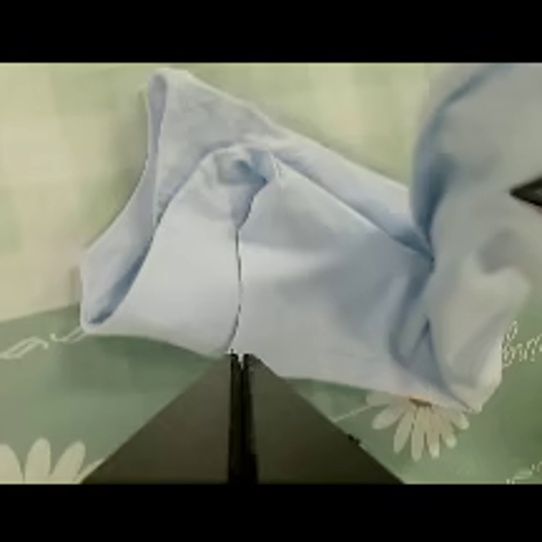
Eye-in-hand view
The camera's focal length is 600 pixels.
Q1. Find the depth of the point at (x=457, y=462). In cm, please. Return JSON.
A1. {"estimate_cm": 50.6}

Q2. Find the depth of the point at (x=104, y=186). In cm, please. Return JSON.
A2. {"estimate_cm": 37.6}

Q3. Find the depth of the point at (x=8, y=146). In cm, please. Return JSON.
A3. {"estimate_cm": 35.0}

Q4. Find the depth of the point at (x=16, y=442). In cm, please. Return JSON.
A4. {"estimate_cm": 33.8}

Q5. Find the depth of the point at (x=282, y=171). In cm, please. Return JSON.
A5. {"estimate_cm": 44.2}

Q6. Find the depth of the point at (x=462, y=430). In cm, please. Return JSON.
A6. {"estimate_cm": 51.2}

